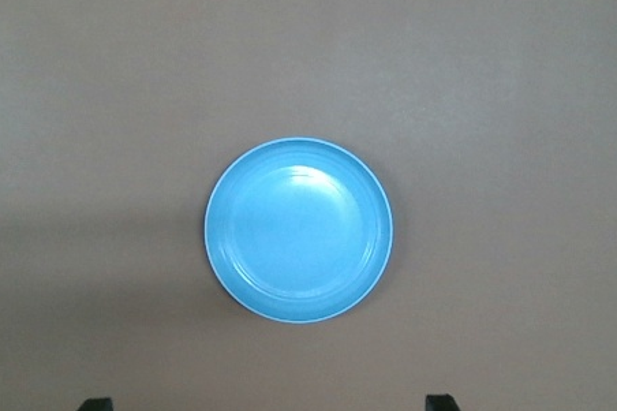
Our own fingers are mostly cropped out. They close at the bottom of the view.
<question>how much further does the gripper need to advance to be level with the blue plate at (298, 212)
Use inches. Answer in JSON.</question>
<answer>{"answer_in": 16.1}</answer>
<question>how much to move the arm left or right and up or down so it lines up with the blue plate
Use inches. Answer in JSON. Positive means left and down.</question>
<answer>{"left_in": -0.3, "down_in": -0.4}</answer>
